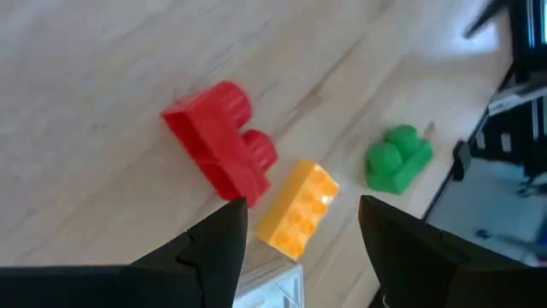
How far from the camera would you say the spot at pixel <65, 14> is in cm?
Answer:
11.7 centimeters
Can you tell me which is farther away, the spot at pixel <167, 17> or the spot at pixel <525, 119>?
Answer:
the spot at pixel <525, 119>
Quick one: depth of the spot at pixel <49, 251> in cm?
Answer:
12.6 centimeters
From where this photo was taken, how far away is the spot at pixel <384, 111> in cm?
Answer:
25.9 centimeters
